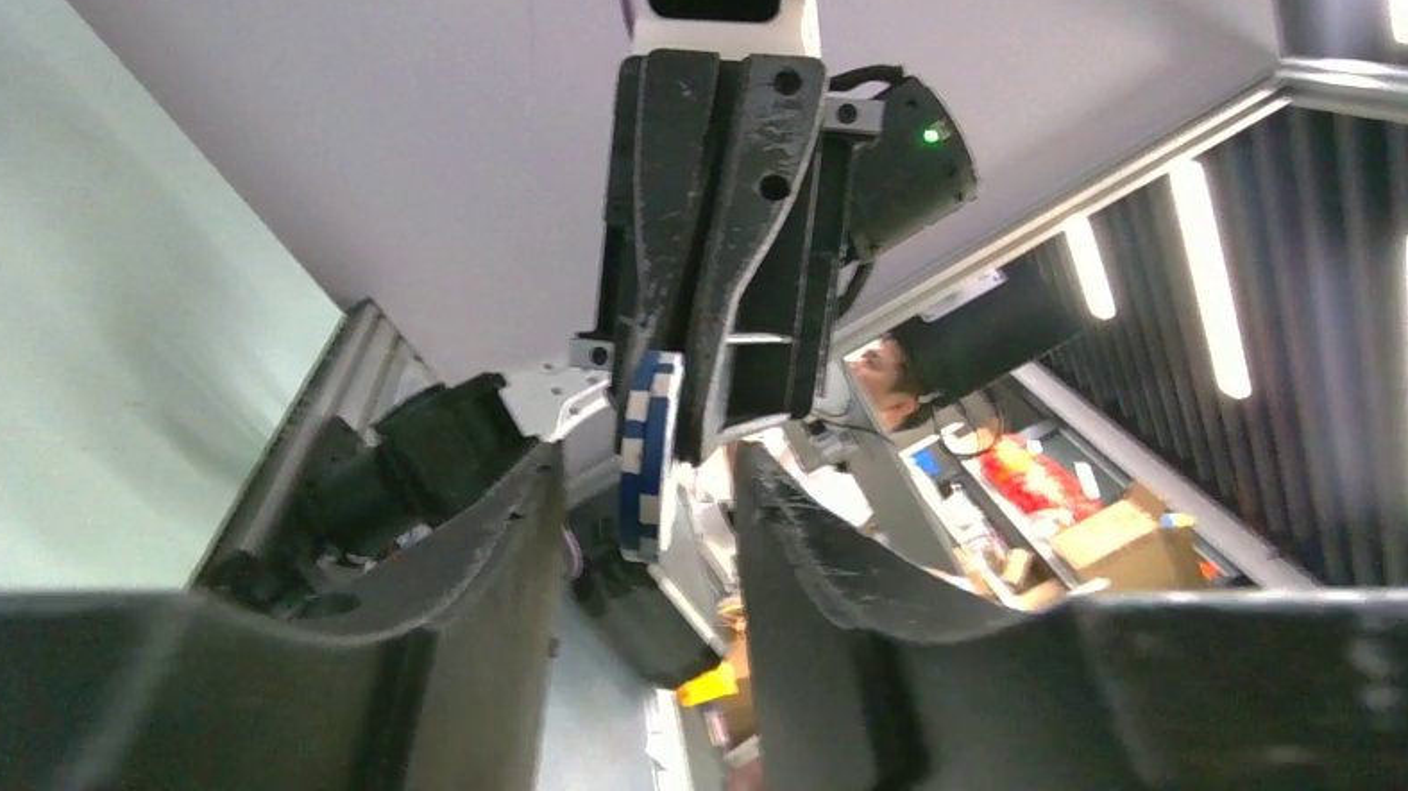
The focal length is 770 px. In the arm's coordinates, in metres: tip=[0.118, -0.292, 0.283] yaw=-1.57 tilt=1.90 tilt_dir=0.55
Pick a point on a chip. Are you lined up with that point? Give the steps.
Chip: at (652, 451)
Going straight down, the gripper lands: below the picture
Error right in the picture ≈ -0.006 m
Error up in the picture ≈ -0.016 m, after correcting for the viewing angle (in raw pixels, the point is above the landing spot)
Picture right, in the arm's axes = (cos(yaw), sin(yaw)) = (cos(-1.57), sin(-1.57)) = (0.001, -1.000)
Picture up, in the arm's axes = (-sin(yaw), cos(yaw)) = (1.000, 0.001)
Move = error right × picture right + error up × picture up = -0.006 × (0.001, -1.000) + (-0.016) × (1.000, 0.001) = (-0.016, 0.006) m
Goal = tip + move = (0.118, -0.292) + (-0.016, 0.006) = (0.102, -0.286) m
Distance to move = √((-0.016)² + 0.006²) = 0.017 m
Lined up (within 0.02 m)? 0.017 < 0.02, so yes
